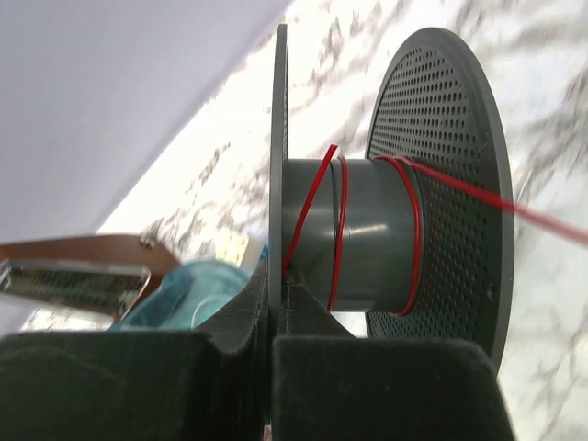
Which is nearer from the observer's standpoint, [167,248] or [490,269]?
[490,269]

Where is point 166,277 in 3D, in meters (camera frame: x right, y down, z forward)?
(-0.143, 0.058, 0.394)

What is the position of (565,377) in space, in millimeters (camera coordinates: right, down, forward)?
(247, 140, 326)

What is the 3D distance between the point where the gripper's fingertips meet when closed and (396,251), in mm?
51

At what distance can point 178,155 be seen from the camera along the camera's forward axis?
526 mm

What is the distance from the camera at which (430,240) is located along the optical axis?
0.149m

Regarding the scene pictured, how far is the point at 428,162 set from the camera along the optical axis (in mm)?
156

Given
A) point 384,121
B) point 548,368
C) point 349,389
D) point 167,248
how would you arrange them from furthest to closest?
point 167,248, point 548,368, point 384,121, point 349,389

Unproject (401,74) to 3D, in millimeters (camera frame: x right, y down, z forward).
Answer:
(55, -78, 187)

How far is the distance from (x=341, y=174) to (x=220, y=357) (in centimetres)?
13.3

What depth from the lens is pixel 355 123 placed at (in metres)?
0.437

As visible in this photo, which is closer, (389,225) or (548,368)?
(389,225)

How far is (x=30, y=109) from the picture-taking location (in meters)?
0.384

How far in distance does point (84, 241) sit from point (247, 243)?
18.9cm

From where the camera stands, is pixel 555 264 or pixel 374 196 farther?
pixel 555 264

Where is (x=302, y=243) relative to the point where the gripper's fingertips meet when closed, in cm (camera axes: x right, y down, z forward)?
(0.9, -1.1, 0.4)

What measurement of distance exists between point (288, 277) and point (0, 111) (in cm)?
41.1

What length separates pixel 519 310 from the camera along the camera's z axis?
347mm

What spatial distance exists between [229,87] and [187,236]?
0.220 m

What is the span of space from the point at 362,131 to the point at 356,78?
7.1 centimetres

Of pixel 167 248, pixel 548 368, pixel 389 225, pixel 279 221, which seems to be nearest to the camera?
pixel 279 221

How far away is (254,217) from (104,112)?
0.226m

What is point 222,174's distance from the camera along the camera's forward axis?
492 mm

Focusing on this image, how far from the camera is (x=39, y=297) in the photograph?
0.351 m

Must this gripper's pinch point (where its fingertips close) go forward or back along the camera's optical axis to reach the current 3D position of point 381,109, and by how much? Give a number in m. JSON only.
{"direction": "forward", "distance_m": 0.074}

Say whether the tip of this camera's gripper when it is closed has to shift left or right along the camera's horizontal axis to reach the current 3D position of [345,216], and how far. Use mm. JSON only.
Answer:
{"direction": "right", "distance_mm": 28}

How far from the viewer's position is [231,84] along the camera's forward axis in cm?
51.3
